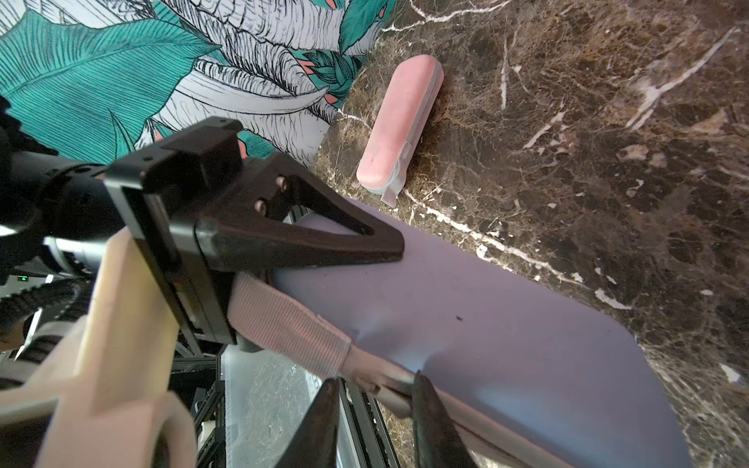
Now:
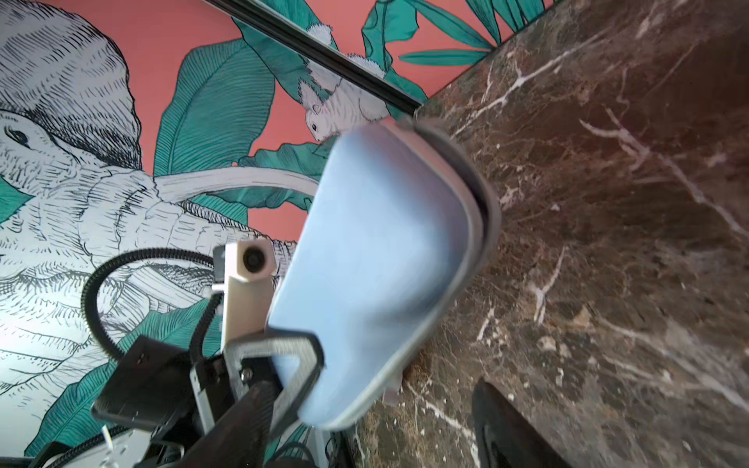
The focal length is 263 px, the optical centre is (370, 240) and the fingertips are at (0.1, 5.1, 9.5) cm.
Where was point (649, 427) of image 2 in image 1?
[740, 235]
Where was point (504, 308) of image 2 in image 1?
[582, 112]
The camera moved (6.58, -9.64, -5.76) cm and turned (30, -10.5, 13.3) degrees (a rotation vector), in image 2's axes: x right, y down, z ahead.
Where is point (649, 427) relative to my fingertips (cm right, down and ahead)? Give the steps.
Same point in image 1: (740, 235)
Lens distortion: small
Without the rotation = (740, 235) rotated by (-30, 10.5, -13.3) degrees = (961, 271)
Disparity in x = 961 − 649 = 312 px
Pixels from centre = 961 − 370 = 591 px
Depth = (focal length × move right − pixels from centre × move ahead) / disparity = (263 × 6.58 − 591 × (-5.76)) / 312 = (1730.54 − (-3404.16)) / 312 = 5134.7 / 312 = 16.5 cm
Right of the camera ≈ 17.6 cm
Down from the camera ≈ 11.0 cm
Offset = (right, down, depth) − fingertips = (17.6, 11.0, 16.5) − (0.1, 5.1, 9.5) = (17.5, 5.9, 7.0) cm
Would the fingertips close on that exact spot? no
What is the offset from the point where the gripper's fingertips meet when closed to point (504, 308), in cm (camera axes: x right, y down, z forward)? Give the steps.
Same point in image 1: (582, 112)
Lens distortion: small, but non-square pixels can throw off triangulation
Depth ≈ 28.2 cm
Right of the camera ≈ 14.3 cm
Down from the camera ≈ 6.8 cm
Offset = (right, down, depth) − fingertips = (14.3, 6.8, 28.2) − (0.1, 5.1, 9.5) = (14.2, 1.7, 18.7) cm
Would the fingertips close on that exact spot? no
